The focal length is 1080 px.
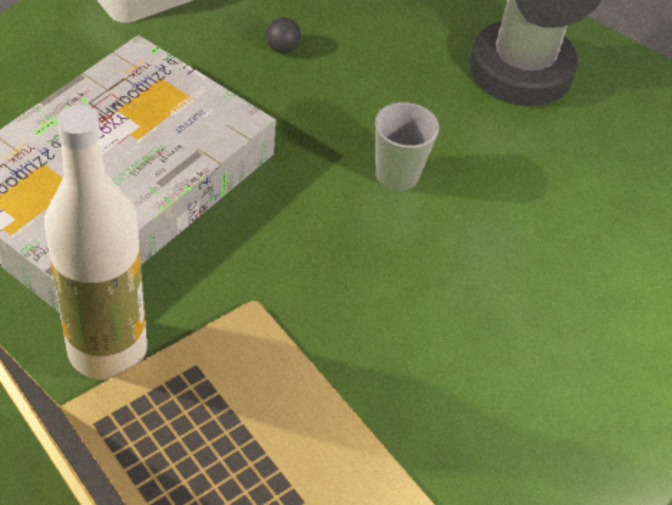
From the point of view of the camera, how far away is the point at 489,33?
130.9 centimetres

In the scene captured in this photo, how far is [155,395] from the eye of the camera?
0.982 metres

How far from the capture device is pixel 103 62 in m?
1.193

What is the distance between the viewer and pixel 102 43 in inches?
50.94

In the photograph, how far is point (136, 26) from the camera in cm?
131.9

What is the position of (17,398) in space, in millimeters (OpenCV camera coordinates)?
(-224, 103, 750)

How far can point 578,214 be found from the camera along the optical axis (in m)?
1.186

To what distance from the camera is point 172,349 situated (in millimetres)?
1015

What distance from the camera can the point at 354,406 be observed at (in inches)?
39.75

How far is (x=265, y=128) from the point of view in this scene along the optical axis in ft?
3.778

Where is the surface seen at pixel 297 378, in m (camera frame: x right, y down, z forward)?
(-0.036, 0.116, 1.009)

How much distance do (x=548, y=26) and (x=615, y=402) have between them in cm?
42.1

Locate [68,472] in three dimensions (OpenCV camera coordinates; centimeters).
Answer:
(-18.0, 14.8, 71.8)
